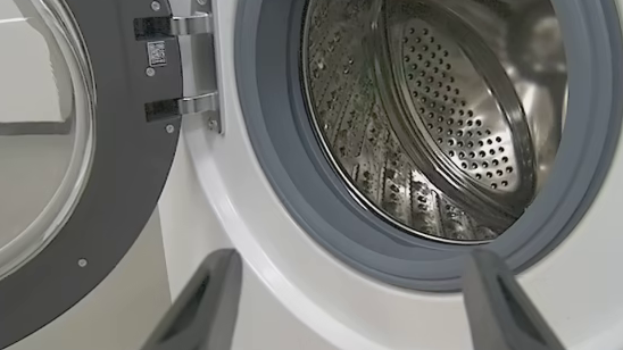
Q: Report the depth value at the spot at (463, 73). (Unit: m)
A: 0.776 meters
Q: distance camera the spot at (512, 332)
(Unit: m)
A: 0.080 meters
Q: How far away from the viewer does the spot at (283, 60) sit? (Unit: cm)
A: 55.6 centimeters
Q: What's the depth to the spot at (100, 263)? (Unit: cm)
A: 52.9 centimeters
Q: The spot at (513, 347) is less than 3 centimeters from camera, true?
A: No
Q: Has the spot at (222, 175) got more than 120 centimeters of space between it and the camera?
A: No
